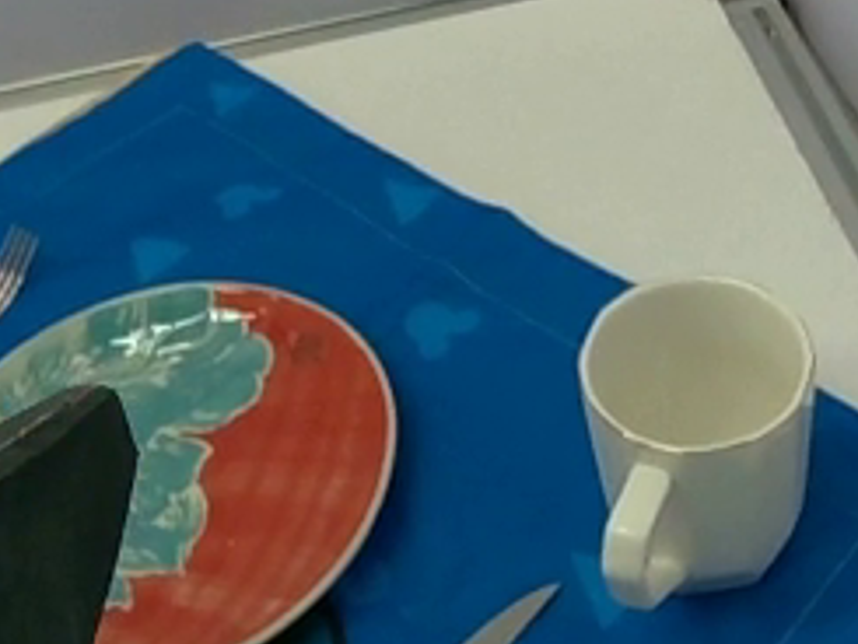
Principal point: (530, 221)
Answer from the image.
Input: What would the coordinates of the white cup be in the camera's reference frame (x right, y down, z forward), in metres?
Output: (0.063, 0.055, 0.525)
